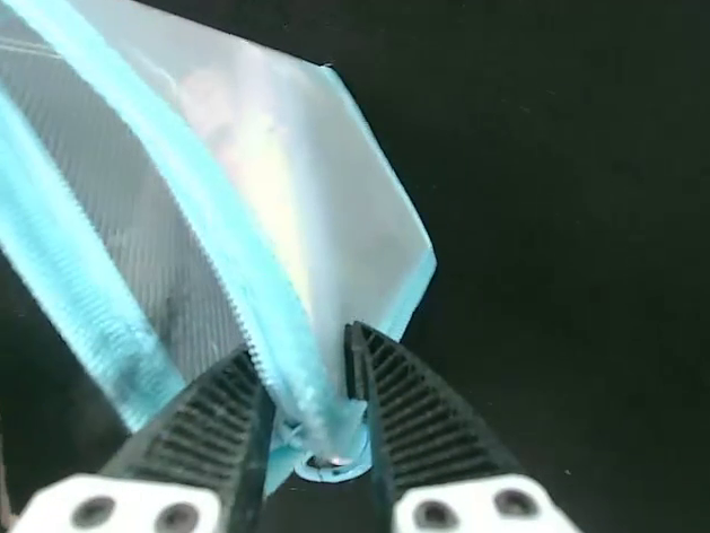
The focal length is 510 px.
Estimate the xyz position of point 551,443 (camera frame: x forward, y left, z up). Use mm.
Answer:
(293, -111, -100)

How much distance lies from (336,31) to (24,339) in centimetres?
24.6

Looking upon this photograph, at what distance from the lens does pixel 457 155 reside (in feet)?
0.932

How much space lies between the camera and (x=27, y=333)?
0.287 m

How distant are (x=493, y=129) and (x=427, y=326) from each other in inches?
4.55

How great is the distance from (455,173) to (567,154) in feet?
0.200

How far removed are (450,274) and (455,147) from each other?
0.071 m

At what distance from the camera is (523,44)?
0.919 feet

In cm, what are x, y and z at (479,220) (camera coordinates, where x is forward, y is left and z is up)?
(28.5, -6.9, 2.5)

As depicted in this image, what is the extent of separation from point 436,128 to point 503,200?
0.055 metres

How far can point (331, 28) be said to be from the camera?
0.286m

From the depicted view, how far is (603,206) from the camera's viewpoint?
0.282 metres

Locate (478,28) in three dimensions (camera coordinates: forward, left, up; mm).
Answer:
(283, -68, 131)

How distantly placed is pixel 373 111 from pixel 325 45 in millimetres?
45

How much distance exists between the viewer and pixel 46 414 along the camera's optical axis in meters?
0.288

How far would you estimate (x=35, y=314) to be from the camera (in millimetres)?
287

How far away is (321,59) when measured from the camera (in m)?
0.286

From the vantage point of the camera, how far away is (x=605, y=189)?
0.282m
